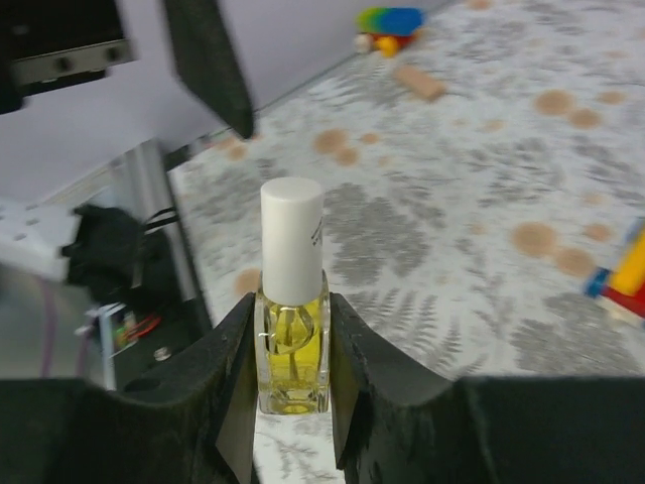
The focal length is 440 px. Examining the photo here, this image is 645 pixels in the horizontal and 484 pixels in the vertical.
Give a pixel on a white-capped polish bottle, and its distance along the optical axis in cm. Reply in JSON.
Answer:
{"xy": [293, 301], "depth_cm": 11.3}

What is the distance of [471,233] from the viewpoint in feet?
1.502

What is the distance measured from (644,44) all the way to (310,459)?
577 millimetres

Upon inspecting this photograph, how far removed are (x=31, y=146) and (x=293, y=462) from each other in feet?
1.986

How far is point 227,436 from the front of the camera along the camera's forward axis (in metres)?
0.073

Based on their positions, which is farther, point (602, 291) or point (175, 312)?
point (175, 312)

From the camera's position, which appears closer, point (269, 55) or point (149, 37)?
point (149, 37)

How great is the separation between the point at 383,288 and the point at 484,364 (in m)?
0.119

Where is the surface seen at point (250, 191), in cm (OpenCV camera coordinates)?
(-9.8, -6.8, 58.4)

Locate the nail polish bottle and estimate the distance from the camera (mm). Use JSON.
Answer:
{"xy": [293, 347], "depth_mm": 117}

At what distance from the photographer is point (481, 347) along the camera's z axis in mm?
398

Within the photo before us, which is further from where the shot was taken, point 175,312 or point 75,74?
point 175,312

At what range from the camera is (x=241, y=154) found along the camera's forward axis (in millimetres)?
629

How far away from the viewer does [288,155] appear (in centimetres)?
59.7

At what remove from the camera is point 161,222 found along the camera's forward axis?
593 millimetres

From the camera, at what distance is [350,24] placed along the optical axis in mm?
704

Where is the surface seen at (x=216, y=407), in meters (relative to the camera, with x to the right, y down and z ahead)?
(-0.017, 0.026, 0.066)

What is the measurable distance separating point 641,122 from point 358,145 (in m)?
0.300

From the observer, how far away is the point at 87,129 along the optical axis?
662 millimetres
